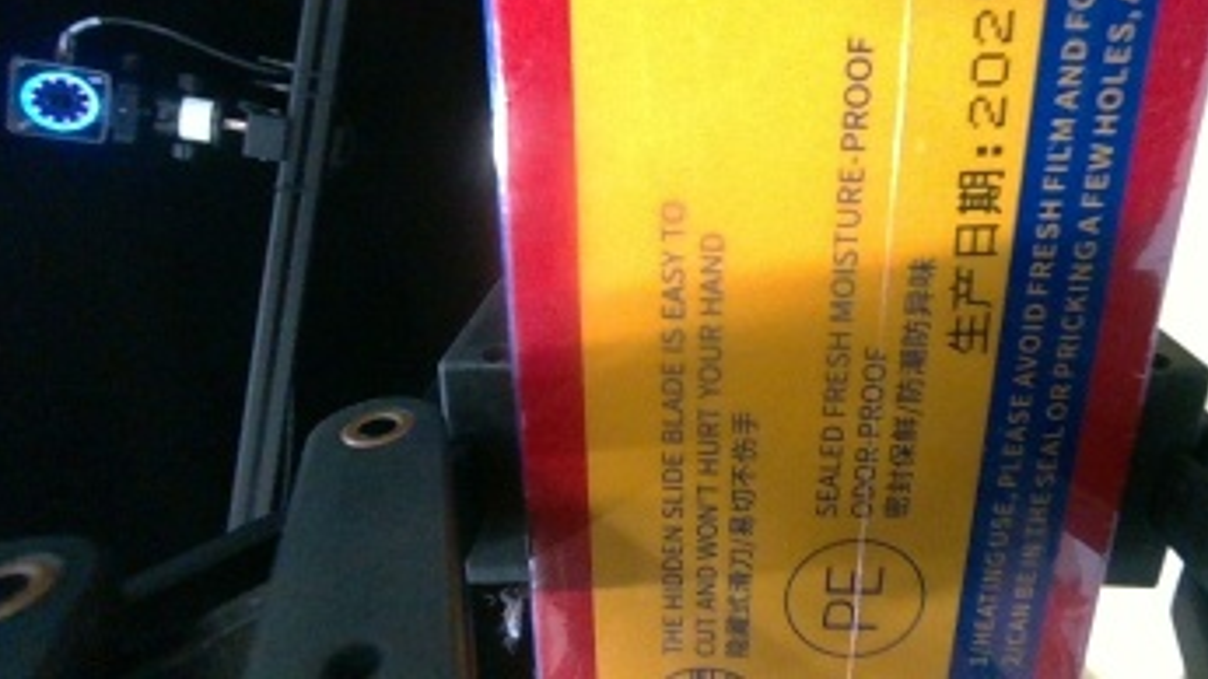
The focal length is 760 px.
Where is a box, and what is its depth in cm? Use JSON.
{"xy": [828, 243], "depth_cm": 6.4}
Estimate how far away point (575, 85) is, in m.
0.06
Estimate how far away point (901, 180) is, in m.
0.06
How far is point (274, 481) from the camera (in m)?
0.84
